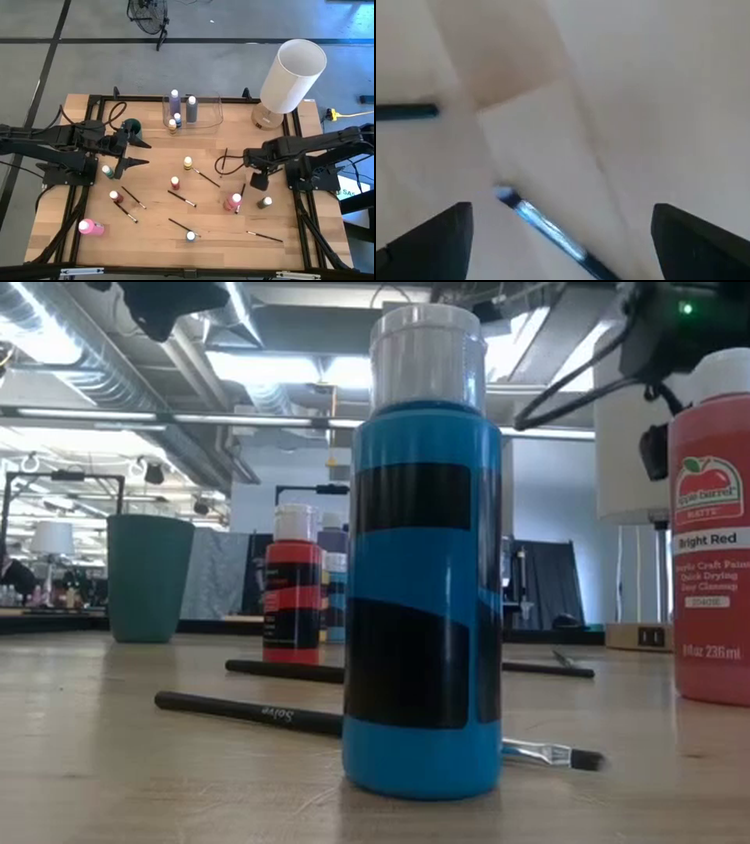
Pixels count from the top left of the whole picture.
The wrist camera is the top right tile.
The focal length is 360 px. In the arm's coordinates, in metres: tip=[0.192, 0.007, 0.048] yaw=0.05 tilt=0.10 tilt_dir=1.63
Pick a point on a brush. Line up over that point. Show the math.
Brush: pixel (564, 244)
Going straight down, the gripper lands at: (555, 163)
Gap right in the image ≈ 0.005 m
Gap up in the image ≈ -0.040 m
Image right, in the arm's axes = (cos(yaw), sin(yaw)) = (cos(0.05), sin(0.05)) = (0.999, 0.050)
Image up, in the arm's axes = (-sin(yaw), cos(yaw)) = (-0.050, 0.999)
Move = gap right * image right + gap up * image up = 0.005 * (0.999, 0.050) + (-0.040) * (-0.050, 0.999) = (0.007, -0.040) m
New position = tip + move = (0.192, 0.007) + (0.007, -0.040) = (0.199, -0.033) m
Distance to move = sqrt(0.007^2 + (-0.040)^2) = 0.041 m
Already lined up (within 0.02 m)? 0.041 >= 0.02, so no
